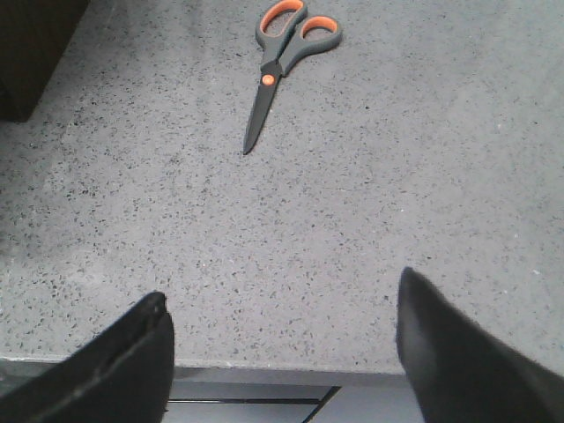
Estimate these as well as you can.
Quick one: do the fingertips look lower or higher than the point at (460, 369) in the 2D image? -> higher
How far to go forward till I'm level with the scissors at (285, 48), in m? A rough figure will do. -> 0.33
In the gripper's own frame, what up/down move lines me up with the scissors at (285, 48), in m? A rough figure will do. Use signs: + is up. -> 0.06
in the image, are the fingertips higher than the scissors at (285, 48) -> no
